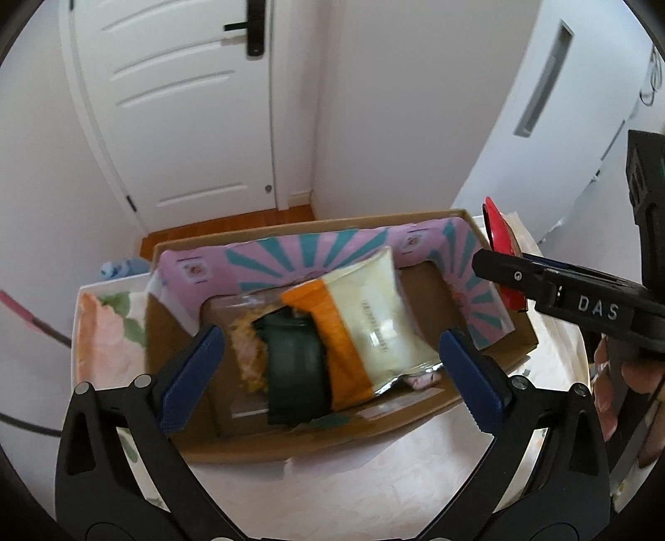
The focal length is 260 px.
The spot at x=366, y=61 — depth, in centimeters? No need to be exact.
49 centimeters

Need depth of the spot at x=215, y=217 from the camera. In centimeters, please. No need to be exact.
126 centimeters

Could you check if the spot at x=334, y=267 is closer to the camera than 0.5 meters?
Yes

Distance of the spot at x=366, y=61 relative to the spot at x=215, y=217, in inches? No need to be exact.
43 inches

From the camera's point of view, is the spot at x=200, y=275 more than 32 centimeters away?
No

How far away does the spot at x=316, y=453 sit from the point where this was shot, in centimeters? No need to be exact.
12 centimeters

